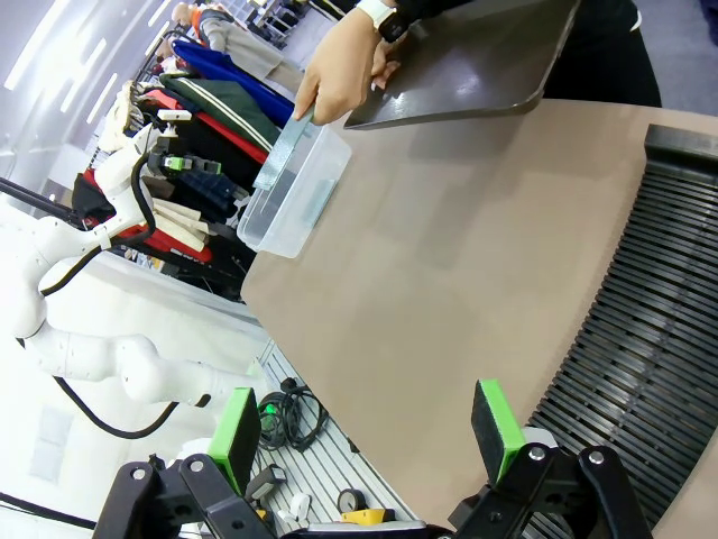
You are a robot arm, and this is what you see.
- Straight-line distance, the point at [199, 463] to the long black slotted rack at pixel [651, 326]? Round it.
- 39 cm.
- Measure how far the point at [309, 19] and the point at [259, 391] are from each other. Round it.
- 499 cm.
- Could you estimate how far the long black slotted rack at pixel [651, 326] is from the camera? Round it.
- 31 cm.
